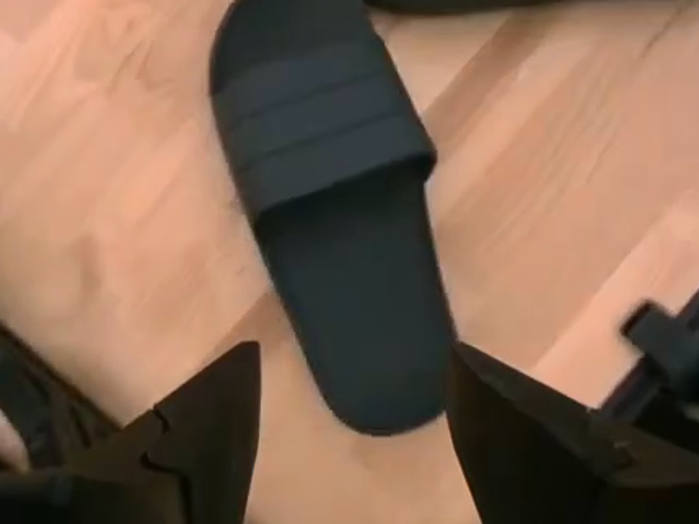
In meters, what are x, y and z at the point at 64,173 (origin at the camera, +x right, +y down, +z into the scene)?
(-0.152, -0.047, 0.271)

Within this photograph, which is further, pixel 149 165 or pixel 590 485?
pixel 149 165

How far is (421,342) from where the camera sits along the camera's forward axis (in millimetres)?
276

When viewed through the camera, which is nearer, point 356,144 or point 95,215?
point 356,144

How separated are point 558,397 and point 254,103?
191 millimetres

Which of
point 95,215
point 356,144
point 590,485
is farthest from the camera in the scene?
point 95,215

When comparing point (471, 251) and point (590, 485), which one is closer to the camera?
point (590, 485)

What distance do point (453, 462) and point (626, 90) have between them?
0.235 m

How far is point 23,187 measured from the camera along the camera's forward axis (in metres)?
0.268

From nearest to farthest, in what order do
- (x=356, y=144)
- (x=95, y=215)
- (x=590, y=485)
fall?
(x=590, y=485)
(x=356, y=144)
(x=95, y=215)

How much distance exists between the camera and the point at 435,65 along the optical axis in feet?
0.988

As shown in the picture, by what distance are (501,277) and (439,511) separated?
0.137 metres

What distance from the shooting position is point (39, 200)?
0.882 ft

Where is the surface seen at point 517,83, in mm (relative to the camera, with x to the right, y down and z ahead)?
(94, -101, 308)

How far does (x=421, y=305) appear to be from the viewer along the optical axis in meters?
0.276

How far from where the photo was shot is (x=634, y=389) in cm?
31.0

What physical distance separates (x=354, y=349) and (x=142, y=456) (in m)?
0.210

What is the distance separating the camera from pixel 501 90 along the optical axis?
30.6cm

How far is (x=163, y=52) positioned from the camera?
28.1 centimetres

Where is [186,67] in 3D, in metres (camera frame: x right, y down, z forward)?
(-0.089, -0.105, 0.282)

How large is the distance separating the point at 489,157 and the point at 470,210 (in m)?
0.032

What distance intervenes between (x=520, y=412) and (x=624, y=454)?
0.60 inches

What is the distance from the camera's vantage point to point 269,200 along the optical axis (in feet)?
0.743
